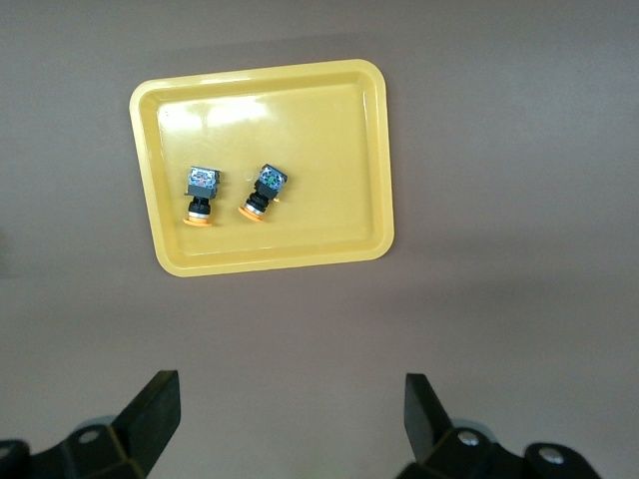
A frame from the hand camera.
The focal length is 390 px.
<question>How far back from the lens is the yellow tray at pixel [329, 200]? (in cm) Format: JSON</question>
<answer>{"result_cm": 55.6}</answer>
<question>Looking at this photo, what's the depth of pixel [54, 363]? (in cm) Format: JSON</question>
<answer>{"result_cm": 60.2}</answer>
<question>Report the depth value at pixel [546, 228]. (in cm) Format: JSON</question>
<answer>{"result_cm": 56.1}</answer>
<question>the depth at pixel [289, 372]? (in cm) Format: JSON</question>
<answer>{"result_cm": 60.4}</answer>
<question>Is pixel [3, 220] in excess of 26 cm from the lens? Format: JSON</question>
<answer>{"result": true}</answer>
<question>What distance is there between pixel [3, 220] and the yellow tray at pixel [329, 200]? (in cm) Format: JSON</question>
<answer>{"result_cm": 47.7}</answer>
<question>Depth of pixel [96, 212] from the viewer? (in cm) Format: JSON</question>
<answer>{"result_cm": 55.7}</answer>
<question>Looking at this photo, what's the depth of pixel [20, 315]? (in cm) Format: JSON</question>
<answer>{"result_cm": 58.7}</answer>
